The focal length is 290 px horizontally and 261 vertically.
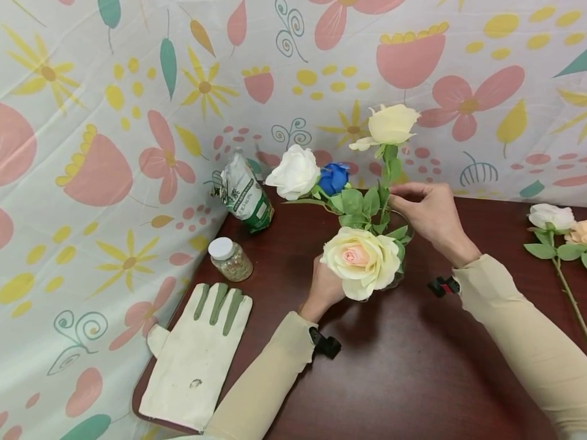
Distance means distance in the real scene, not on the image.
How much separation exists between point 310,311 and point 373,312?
137mm

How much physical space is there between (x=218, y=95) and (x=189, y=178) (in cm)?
18.6

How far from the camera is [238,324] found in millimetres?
556

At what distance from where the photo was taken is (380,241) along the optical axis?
0.314 metres

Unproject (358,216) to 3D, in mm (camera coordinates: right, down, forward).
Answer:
(98, -6, 432)

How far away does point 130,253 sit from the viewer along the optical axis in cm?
44.9

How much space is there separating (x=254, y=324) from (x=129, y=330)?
209mm

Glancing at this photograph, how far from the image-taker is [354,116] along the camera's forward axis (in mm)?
508

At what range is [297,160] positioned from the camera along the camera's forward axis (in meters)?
0.369

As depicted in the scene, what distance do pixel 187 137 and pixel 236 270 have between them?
0.952 feet

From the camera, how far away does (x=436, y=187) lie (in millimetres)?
389

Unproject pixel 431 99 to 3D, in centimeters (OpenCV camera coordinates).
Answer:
(21.7, -21.0, 44.2)

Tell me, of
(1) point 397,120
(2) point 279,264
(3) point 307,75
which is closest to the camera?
(1) point 397,120

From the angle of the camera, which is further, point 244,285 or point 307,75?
point 244,285

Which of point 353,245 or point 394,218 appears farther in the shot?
point 394,218

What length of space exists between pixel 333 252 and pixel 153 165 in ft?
1.007

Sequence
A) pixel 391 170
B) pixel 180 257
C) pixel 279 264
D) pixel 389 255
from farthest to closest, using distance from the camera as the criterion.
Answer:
1. pixel 279 264
2. pixel 180 257
3. pixel 391 170
4. pixel 389 255

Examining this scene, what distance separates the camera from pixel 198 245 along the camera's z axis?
633mm

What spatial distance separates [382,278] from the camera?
0.976 ft

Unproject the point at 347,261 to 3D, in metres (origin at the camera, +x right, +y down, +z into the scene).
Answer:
(0.058, 0.050, 0.306)

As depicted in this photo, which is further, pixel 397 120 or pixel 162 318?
pixel 162 318

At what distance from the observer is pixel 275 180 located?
39.7 cm

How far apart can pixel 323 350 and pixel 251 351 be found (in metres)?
0.141
